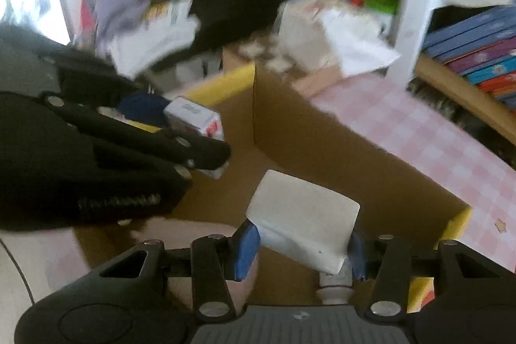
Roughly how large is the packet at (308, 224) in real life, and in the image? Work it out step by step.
Real size ≈ 4.7 cm
Opposite edges: (250, 201), (348, 240)
Size in pixels = √((348 - 250)² + (240 - 201)²) = 105 px
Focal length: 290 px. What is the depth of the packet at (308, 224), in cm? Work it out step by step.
Depth = focal length · real size / size in pixels = 290 · 4.7 / 105 = 13.0 cm
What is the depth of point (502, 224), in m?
0.31
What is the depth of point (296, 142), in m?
0.29
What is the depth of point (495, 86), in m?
0.43
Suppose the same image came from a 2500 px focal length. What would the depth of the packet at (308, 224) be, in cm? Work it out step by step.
Depth = focal length · real size / size in pixels = 2500 · 4.7 / 105 = 111.9 cm
